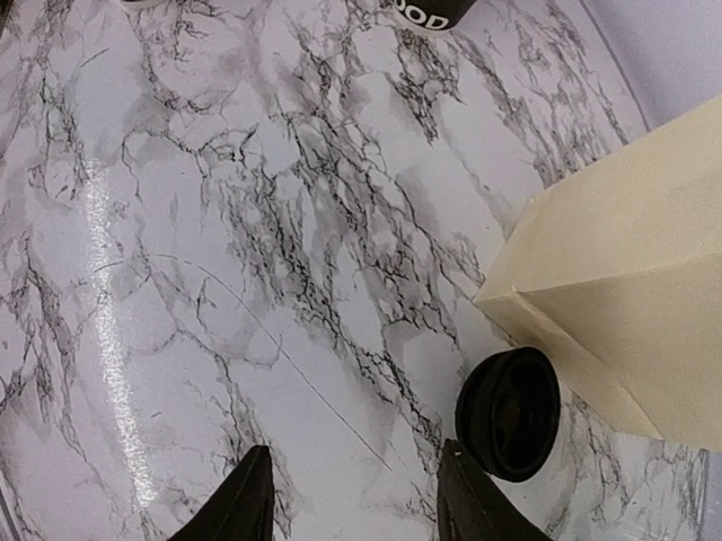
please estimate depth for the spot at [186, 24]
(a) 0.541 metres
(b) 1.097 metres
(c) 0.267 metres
(c) 0.267 metres
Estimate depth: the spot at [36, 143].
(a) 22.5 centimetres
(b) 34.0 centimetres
(a) 22.5 centimetres
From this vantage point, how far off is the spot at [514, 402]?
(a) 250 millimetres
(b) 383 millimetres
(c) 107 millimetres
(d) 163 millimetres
(a) 250 millimetres
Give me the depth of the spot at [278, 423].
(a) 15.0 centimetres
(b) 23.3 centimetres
(b) 23.3 centimetres
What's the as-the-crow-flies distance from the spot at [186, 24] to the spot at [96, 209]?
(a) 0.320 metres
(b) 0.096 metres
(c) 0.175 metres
(c) 0.175 metres
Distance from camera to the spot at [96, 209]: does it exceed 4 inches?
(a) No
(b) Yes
(b) Yes
